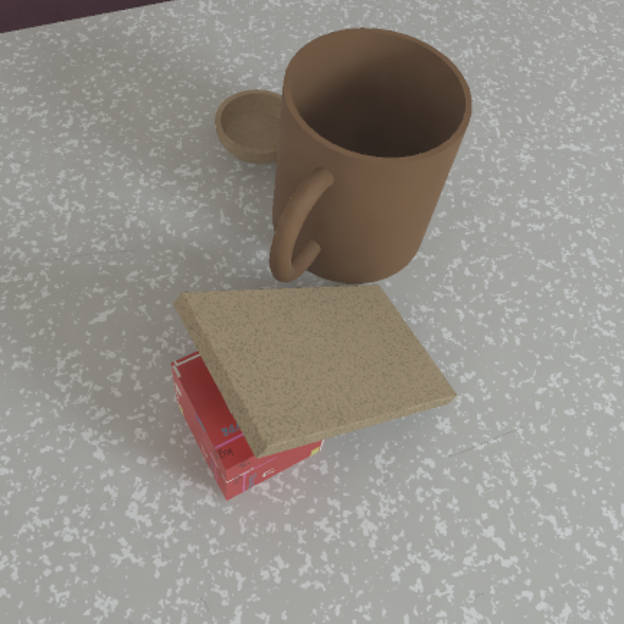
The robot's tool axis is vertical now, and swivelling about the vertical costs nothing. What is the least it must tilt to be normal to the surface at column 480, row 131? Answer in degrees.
0°.
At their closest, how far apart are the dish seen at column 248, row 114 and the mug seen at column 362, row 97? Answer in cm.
0.9 cm.
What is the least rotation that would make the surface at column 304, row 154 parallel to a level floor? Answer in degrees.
90°.
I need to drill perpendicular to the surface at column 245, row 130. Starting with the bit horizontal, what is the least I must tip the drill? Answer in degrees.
90°.
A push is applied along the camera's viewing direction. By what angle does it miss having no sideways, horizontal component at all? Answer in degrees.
30°.
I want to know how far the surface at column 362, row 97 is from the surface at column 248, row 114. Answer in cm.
8.4 cm.
